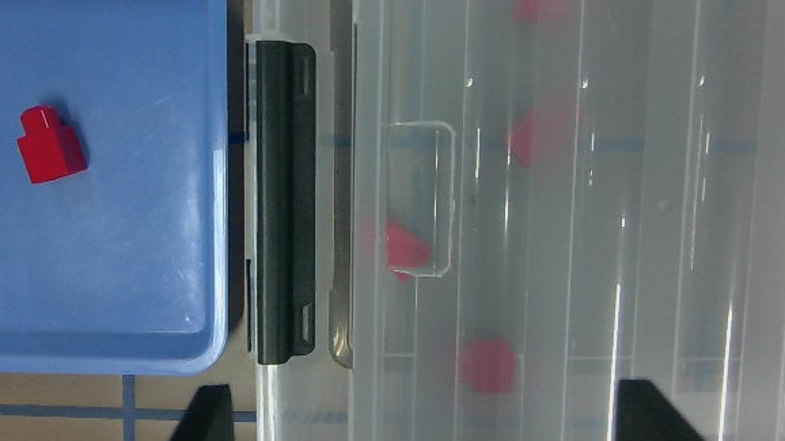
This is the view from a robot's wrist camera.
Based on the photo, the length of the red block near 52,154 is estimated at 58 mm.
